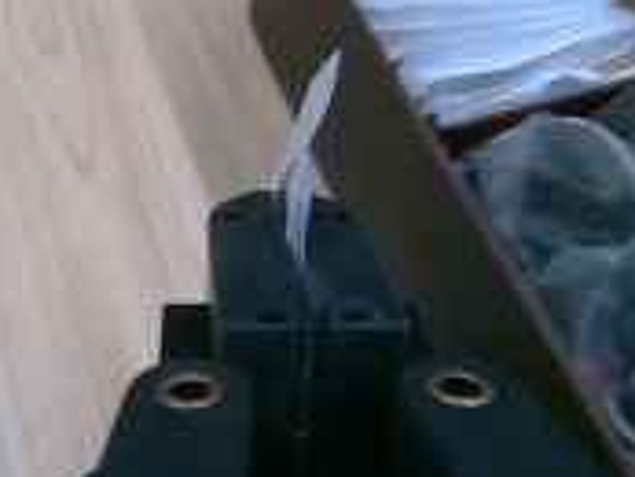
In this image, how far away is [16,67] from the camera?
0.240m

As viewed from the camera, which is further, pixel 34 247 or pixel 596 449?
pixel 34 247

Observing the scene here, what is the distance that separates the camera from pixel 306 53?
21.7 cm

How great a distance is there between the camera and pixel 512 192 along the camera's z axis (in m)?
0.171

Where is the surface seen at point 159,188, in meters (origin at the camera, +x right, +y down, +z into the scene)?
(-0.045, -0.014, 0.224)

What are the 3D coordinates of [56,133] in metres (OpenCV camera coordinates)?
(-0.078, -0.031, 0.229)

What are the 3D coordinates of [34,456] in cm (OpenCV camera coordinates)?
(-6.6, 5.1, 18.1)

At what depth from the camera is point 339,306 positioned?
0.272 ft

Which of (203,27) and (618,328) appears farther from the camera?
(203,27)

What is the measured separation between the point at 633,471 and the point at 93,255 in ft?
0.462

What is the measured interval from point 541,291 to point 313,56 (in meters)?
0.089

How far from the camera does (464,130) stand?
18.0 centimetres

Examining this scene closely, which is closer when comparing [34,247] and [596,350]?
[596,350]

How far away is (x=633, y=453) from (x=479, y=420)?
0.089 meters

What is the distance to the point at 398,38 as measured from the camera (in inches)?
7.58

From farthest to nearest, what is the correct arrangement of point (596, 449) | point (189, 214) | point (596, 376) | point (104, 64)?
1. point (104, 64)
2. point (189, 214)
3. point (596, 376)
4. point (596, 449)

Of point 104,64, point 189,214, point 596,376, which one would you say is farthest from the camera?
point 104,64

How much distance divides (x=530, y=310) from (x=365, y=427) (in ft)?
0.234

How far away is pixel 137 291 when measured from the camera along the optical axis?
0.676 ft

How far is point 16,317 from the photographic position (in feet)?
0.649

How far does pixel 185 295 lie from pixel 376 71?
0.250ft

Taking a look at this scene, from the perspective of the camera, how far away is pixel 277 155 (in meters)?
0.235

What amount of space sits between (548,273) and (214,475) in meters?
0.116
